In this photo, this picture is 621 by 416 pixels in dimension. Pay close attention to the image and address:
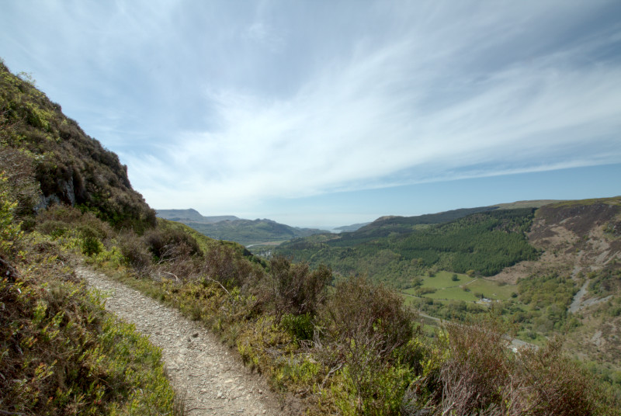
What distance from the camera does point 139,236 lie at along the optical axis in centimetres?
1602

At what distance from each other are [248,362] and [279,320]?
66.6 inches

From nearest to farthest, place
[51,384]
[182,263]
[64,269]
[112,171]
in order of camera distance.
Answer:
[51,384] → [64,269] → [182,263] → [112,171]

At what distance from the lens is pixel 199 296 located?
27.8ft

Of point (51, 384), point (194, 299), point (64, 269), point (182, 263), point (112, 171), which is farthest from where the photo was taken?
point (112, 171)

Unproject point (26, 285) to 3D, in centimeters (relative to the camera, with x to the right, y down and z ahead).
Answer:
(-426, 116, 351)

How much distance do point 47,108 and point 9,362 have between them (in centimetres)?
2880

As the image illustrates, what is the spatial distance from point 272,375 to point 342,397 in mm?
1696

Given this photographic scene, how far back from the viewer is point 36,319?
3.14 metres

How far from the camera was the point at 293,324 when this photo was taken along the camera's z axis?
688 cm

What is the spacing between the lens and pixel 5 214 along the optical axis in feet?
12.2

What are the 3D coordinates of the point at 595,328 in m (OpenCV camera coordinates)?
(91.08, 38.54, 74.69)

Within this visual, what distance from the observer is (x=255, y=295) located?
27.2 feet

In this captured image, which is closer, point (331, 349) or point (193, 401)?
point (193, 401)

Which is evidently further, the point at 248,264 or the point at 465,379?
the point at 248,264

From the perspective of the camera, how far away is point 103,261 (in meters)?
9.64

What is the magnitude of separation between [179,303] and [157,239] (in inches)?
341

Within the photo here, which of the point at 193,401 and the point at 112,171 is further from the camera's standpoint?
the point at 112,171

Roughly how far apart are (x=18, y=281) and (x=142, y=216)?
2032cm

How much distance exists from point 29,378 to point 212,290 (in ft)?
20.3

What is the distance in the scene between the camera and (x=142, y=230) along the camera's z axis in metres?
18.8

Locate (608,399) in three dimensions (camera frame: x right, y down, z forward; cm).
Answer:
(744, 477, 583)

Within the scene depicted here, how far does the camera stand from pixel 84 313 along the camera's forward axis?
412cm
